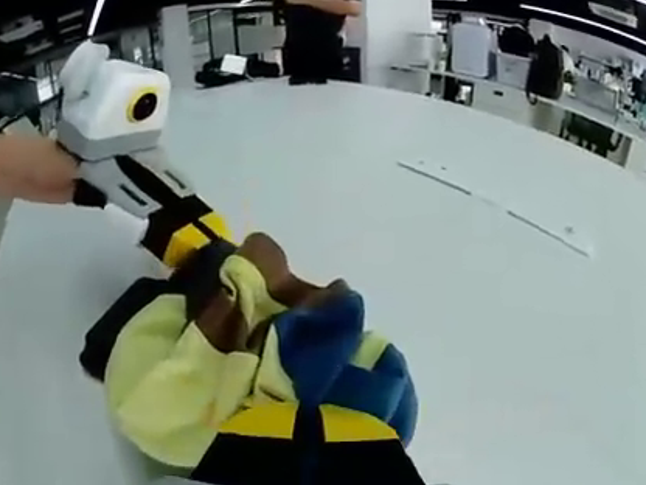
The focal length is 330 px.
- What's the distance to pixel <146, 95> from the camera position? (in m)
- approx. 0.181 m
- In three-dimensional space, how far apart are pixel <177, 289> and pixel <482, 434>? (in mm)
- approx. 195 mm
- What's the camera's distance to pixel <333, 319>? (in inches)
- approx. 5.3 in
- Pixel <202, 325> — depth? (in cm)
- approx. 13.3 cm
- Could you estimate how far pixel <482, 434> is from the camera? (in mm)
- approx. 147 mm
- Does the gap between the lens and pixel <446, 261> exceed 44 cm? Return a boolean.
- false
